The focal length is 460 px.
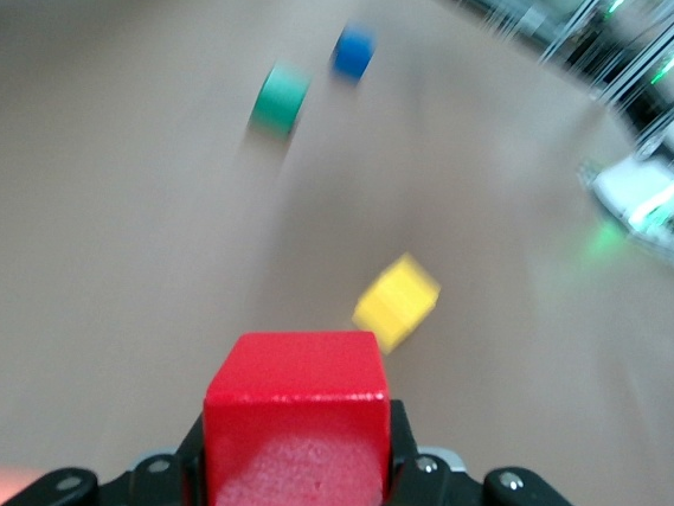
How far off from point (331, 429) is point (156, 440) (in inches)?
9.31

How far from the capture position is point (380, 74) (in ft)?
2.71

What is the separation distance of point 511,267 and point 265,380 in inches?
21.75

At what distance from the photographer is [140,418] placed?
30.7 cm

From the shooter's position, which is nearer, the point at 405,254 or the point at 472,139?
the point at 405,254

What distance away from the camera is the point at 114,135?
0.46m

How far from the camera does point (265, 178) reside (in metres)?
0.52

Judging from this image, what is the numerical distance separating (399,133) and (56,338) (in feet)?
1.82

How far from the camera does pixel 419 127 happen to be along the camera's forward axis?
760 millimetres

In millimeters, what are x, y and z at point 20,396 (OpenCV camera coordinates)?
(-200, 91, 287)

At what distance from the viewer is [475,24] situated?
132.4cm

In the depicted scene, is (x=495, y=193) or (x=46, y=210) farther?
(x=495, y=193)

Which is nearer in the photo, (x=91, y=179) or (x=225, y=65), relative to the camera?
(x=91, y=179)

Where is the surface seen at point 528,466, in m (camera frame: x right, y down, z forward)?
(0.175, 0.194, 0.418)

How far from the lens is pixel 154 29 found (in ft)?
2.01

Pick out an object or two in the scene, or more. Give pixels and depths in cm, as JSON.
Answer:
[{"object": "red block", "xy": [294, 424], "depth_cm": 11.5}]

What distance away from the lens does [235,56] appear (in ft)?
2.15
